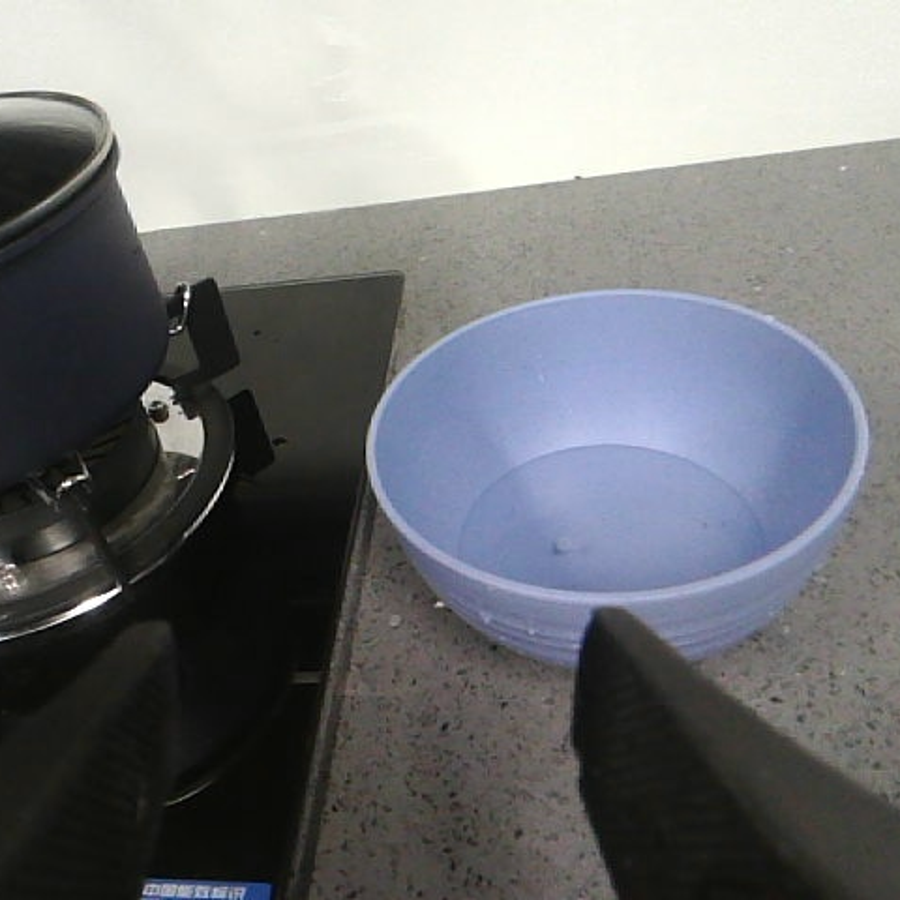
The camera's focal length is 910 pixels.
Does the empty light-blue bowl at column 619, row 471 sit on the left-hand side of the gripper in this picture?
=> No.
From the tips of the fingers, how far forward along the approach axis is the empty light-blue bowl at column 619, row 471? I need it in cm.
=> Roughly 23.4 cm.
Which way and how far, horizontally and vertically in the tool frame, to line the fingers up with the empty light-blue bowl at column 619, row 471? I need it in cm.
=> Right: 9.6 cm; down: 7.2 cm.
